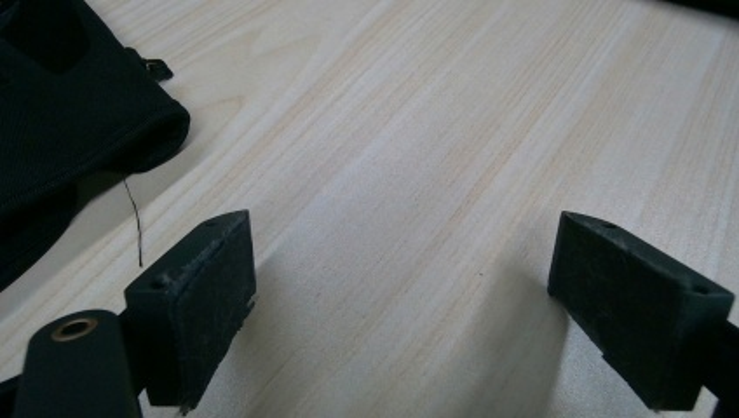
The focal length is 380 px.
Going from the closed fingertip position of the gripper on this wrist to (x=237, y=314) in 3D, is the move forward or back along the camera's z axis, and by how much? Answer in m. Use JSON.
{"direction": "back", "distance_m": 0.031}

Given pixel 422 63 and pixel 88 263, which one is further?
pixel 422 63

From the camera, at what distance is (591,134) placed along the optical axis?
13.0 centimetres

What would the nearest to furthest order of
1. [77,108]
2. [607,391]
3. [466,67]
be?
[607,391] → [77,108] → [466,67]

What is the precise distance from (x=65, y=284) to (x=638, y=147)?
0.183 m

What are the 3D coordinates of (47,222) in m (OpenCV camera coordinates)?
(-0.092, 0.004, 0.107)

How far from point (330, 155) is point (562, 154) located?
77mm

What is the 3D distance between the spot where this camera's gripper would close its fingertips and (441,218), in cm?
1.3

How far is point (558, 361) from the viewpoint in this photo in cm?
9.6

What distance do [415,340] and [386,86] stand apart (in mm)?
90

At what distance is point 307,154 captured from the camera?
0.126 meters

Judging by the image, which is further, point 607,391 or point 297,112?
point 297,112

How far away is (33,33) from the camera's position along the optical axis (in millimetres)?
141

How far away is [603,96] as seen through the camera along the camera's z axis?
0.138 m

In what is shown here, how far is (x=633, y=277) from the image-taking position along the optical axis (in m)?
0.065

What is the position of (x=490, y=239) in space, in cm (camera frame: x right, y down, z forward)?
(3.6, 0.9, 11.2)

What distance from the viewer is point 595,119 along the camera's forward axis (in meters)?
0.133

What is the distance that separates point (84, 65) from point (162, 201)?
0.185 feet

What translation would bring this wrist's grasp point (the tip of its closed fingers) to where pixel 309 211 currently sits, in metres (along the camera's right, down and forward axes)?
(-0.028, -0.007, 0.002)

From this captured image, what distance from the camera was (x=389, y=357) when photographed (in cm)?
9.6

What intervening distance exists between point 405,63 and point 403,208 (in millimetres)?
63

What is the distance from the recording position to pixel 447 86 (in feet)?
0.460

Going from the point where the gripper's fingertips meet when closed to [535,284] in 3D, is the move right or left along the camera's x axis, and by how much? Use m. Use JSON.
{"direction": "right", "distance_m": 0.037}

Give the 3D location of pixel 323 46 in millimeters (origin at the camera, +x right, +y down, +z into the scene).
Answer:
(-18, -65, 150)

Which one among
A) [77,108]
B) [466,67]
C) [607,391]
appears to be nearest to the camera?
[607,391]

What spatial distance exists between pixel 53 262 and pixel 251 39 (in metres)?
0.104

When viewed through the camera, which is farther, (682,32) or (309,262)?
(682,32)
